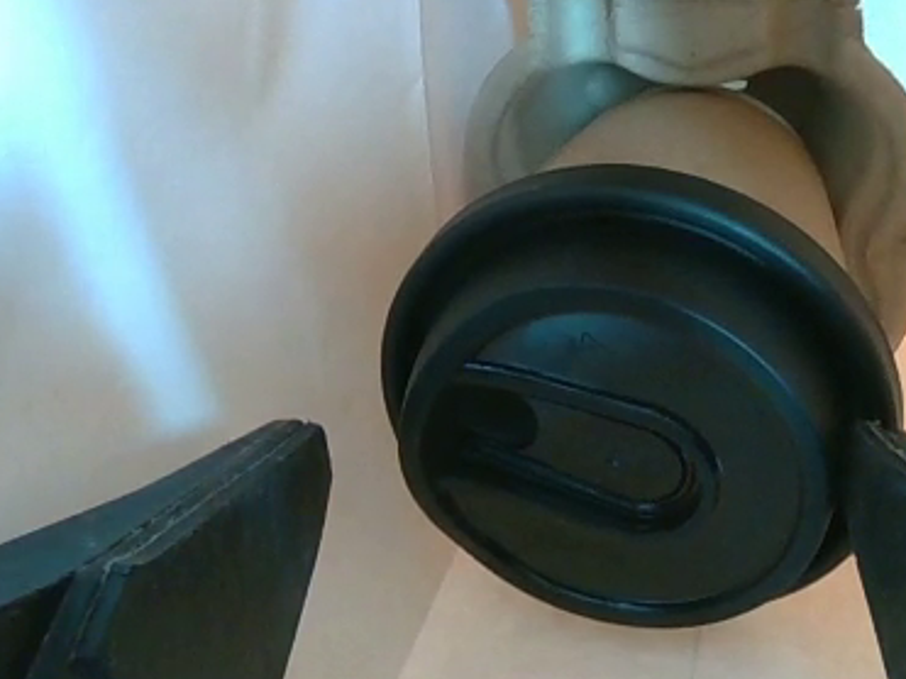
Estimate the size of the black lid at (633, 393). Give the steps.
True size ~ 7.3 cm
Edges: (397, 301), (829, 470)
Size in pixels = sqrt((829 - 397)**2 + (470 - 301)**2) = 464 px
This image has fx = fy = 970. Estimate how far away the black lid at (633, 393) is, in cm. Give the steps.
Distance = focal length * true size / size in pixels = 970 * 7.3 / 464 = 15.3 cm
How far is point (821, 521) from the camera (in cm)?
14.2
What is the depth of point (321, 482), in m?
0.146
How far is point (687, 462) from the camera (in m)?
0.145
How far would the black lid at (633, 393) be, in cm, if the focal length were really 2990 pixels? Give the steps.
Distance = focal length * true size / size in pixels = 2990 * 7.3 / 464 = 47.0 cm
